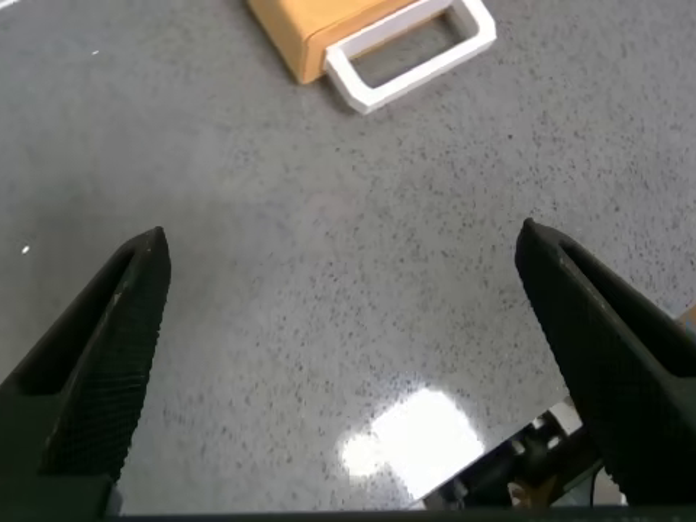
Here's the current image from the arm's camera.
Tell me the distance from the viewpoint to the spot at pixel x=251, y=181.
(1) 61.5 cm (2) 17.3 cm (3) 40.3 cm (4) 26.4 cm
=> (3)
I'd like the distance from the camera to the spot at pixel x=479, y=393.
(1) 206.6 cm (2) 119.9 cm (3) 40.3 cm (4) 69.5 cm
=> (3)
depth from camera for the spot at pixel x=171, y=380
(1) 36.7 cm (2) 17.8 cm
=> (1)
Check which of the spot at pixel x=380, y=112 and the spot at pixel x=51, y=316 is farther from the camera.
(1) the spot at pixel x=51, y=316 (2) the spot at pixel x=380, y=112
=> (2)
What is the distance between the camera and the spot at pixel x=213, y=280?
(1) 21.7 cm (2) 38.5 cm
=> (2)
